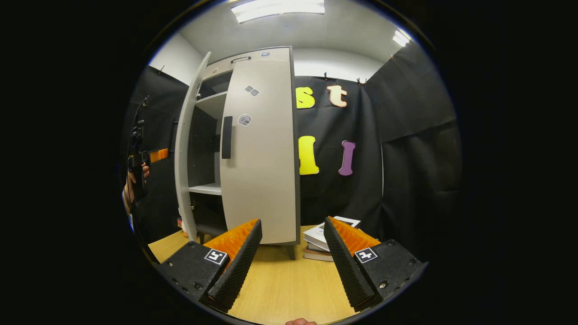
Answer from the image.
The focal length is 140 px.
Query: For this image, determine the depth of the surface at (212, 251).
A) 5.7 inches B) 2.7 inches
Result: B) 2.7 inches
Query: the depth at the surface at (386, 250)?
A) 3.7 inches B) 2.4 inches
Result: B) 2.4 inches
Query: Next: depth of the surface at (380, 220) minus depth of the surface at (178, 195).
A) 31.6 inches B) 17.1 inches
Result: B) 17.1 inches
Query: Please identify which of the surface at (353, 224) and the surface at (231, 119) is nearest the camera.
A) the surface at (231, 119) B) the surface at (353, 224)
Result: A) the surface at (231, 119)
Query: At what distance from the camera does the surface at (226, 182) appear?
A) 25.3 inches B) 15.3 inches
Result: B) 15.3 inches
